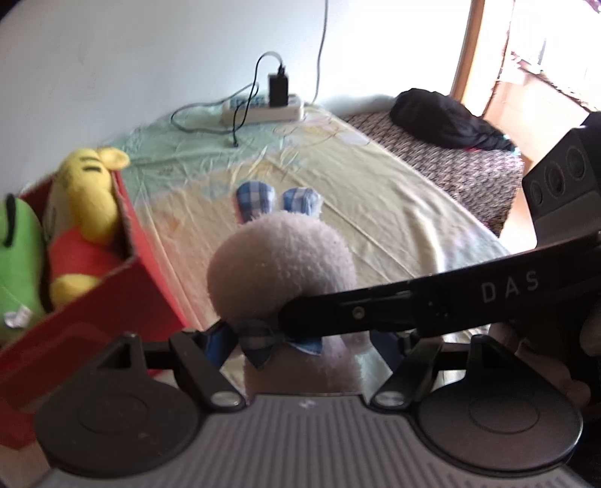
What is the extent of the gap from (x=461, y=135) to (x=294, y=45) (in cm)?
57.0

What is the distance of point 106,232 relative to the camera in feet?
0.51

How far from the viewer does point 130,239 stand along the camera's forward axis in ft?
0.46

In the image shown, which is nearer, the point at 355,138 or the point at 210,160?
the point at 210,160

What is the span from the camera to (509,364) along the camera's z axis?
6.7 centimetres

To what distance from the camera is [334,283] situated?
131 mm

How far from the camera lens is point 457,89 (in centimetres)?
105.6

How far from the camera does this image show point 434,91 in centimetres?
71.8

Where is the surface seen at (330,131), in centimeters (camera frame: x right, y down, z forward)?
(3.9, -22.7, 50.5)

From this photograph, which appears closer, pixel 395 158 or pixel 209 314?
pixel 209 314

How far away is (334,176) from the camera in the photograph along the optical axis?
405 millimetres

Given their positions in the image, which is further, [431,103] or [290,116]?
[431,103]

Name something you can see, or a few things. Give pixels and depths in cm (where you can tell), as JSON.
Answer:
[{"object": "yellow plush", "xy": [83, 203], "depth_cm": 14.1}, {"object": "bow", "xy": [263, 340], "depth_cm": 12.1}, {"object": "green plush", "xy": [19, 263]}]

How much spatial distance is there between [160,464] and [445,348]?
9.4cm

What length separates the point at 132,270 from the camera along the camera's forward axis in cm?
13.1

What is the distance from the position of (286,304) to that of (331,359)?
0.03m

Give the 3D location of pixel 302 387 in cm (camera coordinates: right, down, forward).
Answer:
(-0.3, 6.3, 11.6)

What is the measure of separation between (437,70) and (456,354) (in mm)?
1287
